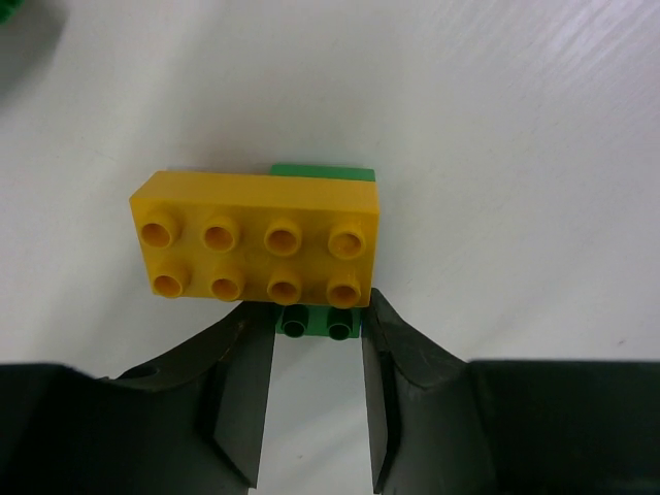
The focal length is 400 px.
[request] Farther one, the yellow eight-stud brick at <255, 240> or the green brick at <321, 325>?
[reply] The green brick
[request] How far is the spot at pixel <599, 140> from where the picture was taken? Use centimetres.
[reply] 12.4 cm
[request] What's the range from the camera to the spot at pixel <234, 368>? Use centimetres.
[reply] 8.7 cm
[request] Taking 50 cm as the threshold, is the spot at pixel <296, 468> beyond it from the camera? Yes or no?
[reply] No
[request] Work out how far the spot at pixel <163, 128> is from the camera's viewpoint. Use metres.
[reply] 0.124 m
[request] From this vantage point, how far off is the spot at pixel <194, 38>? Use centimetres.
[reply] 11.1 cm
